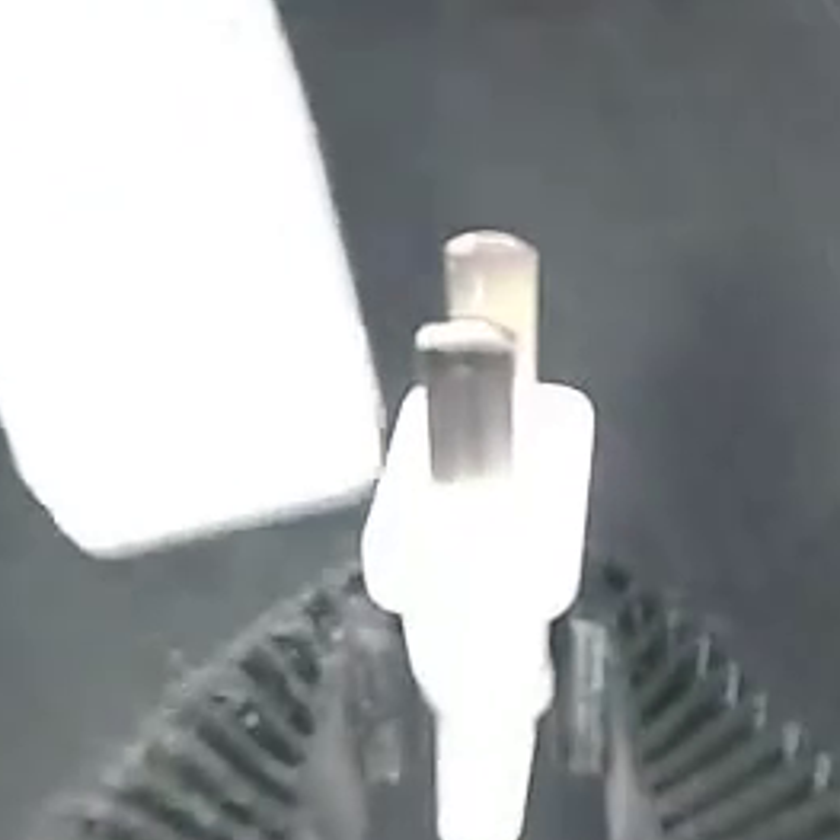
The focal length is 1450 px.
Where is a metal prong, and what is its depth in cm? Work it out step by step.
Pixel: (467, 356)
Edges: (464, 317), (464, 480)
Span in pixels = 480 − 317 = 163 px
Actual span ≈ 1.3 cm
Depth = focal length × actual span ÷ span in pixels = 1450 × 1.3 ÷ 163 = 11.6 cm
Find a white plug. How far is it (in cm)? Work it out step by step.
Pixel: (474, 538)
Edges: (368, 518), (579, 569)
Span in pixels = √((579 − 368)² + (569 − 518)²) = 217 px
Actual span ≈ 1.9 cm
Depth = focal length × actual span ÷ span in pixels = 1450 × 1.9 ÷ 217 = 12.7 cm
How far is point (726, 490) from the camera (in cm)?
15.0
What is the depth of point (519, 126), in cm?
13.9
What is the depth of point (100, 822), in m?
0.094
